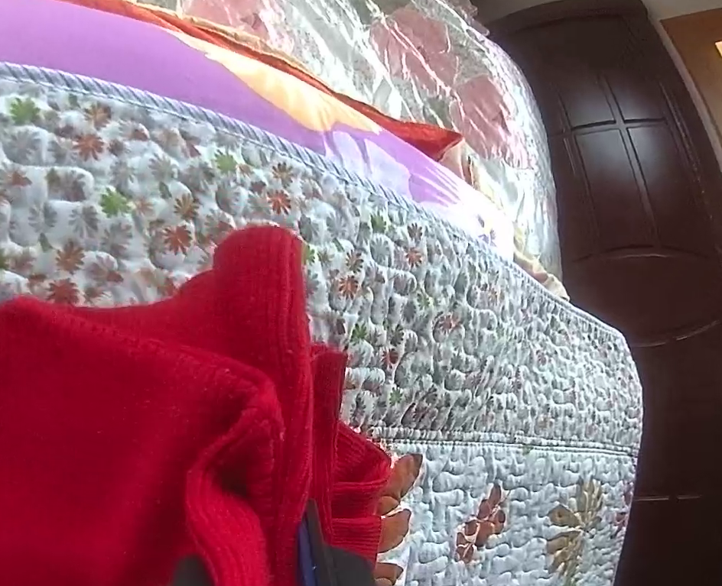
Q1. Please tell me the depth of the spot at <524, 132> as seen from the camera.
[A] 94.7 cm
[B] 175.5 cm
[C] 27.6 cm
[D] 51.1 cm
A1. [A] 94.7 cm

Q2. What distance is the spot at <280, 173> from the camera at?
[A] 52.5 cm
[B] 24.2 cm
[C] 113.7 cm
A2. [B] 24.2 cm

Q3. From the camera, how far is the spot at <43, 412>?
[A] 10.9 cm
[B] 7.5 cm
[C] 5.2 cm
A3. [A] 10.9 cm

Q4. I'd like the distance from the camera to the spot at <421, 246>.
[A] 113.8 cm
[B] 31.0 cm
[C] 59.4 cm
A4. [B] 31.0 cm

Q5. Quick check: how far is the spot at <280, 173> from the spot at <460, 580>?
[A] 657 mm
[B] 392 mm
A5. [B] 392 mm

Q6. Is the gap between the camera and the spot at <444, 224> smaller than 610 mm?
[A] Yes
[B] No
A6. [A] Yes

